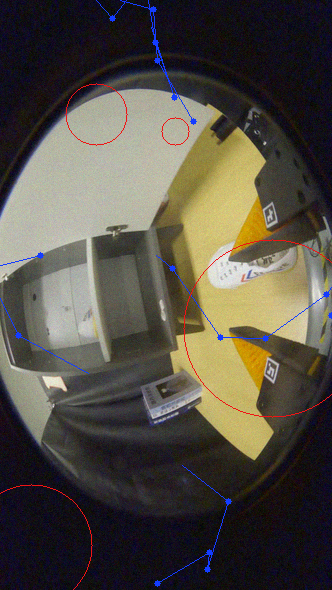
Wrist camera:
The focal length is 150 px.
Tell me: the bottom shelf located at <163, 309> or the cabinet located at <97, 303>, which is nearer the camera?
cabinet
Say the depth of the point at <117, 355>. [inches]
14.1
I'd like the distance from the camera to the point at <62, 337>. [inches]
18.4
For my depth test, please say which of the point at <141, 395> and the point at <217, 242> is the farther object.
point at <141, 395>
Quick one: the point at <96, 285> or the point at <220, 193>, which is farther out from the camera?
point at <96, 285>
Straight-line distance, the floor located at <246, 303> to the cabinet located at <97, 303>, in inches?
15.5
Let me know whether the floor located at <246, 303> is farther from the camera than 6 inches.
yes
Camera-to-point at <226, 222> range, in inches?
11.0
